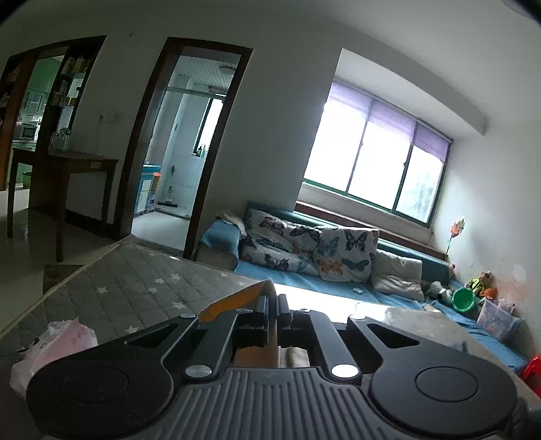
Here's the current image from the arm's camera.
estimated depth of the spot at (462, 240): 2.3 meters
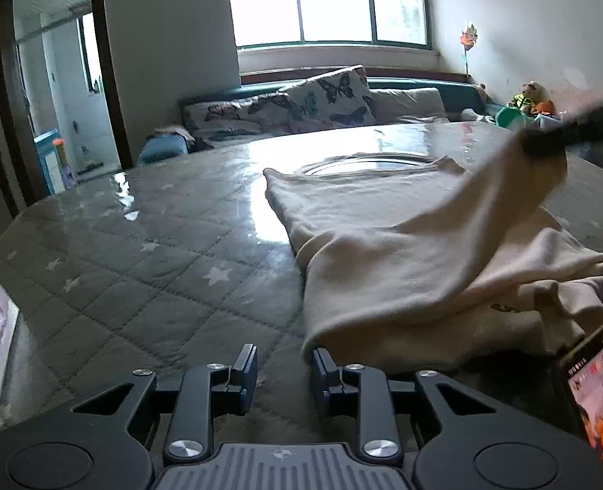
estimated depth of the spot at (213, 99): 1.8 meters
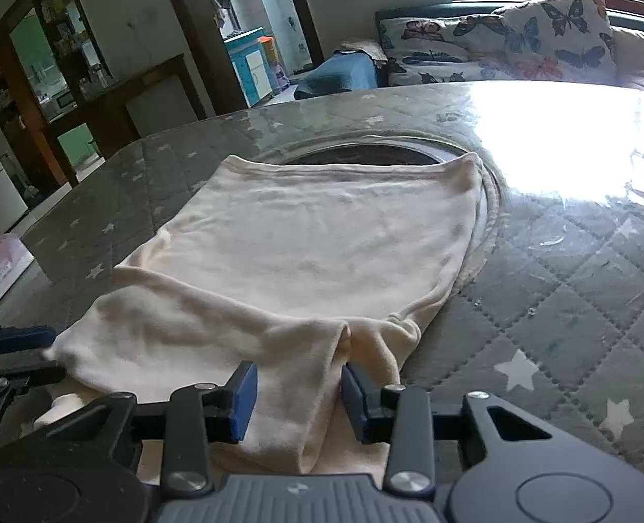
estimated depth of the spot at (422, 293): 0.2 meters
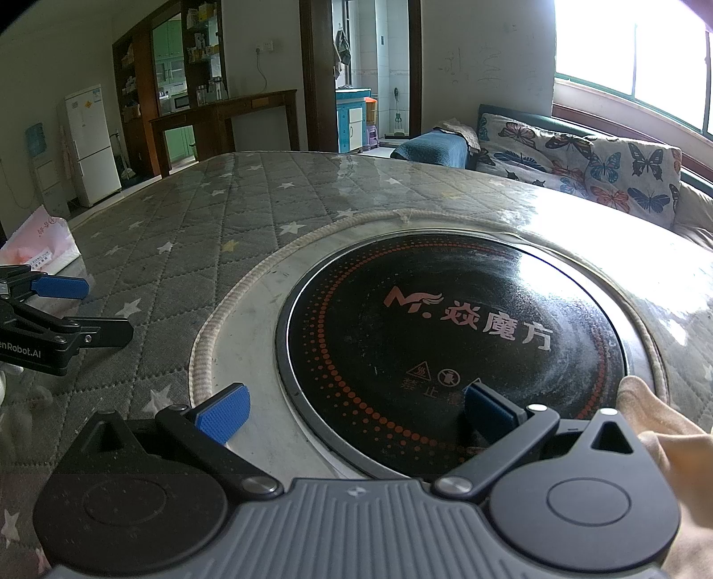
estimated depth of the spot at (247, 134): 2.4 meters
